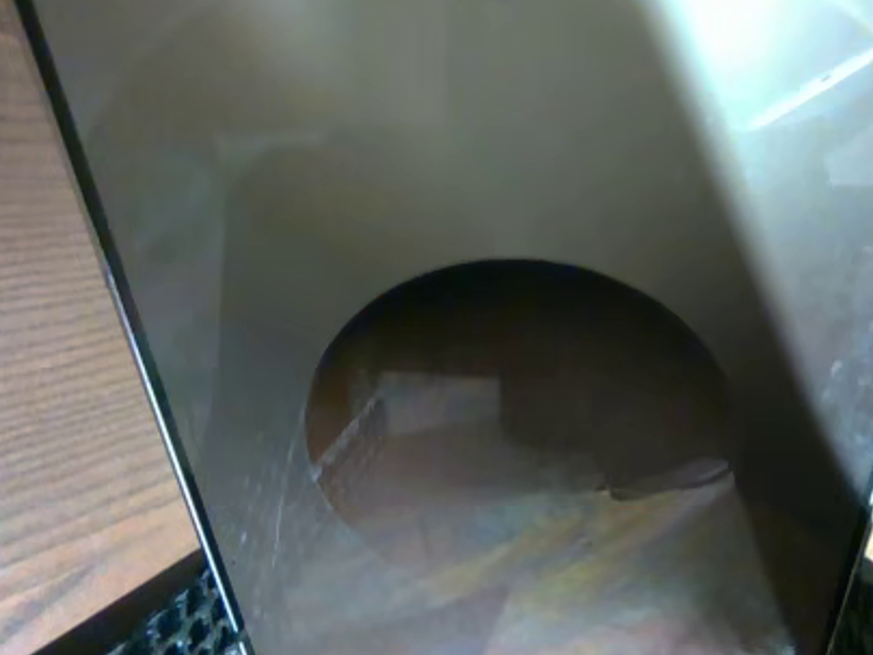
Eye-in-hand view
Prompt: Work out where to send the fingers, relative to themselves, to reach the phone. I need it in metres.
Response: right by 0.001 m; up by 0.055 m; back by 0.006 m

